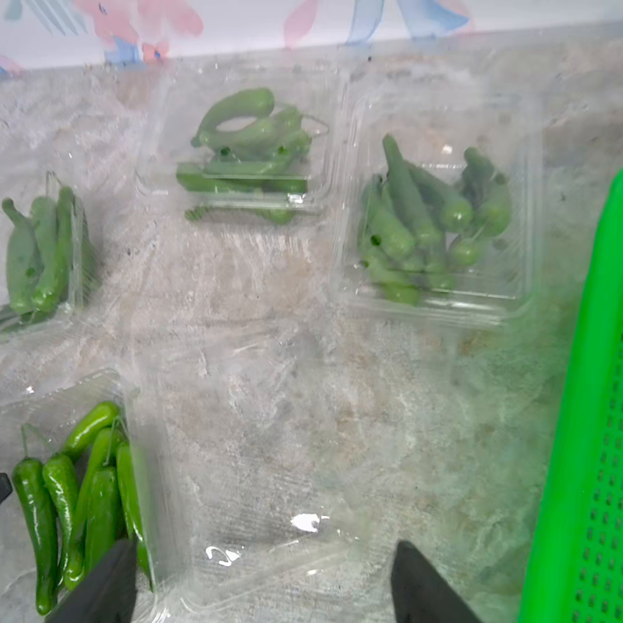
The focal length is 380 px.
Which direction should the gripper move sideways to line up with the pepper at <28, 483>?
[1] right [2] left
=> 2
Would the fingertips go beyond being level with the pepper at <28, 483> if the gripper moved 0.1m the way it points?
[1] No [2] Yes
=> 1
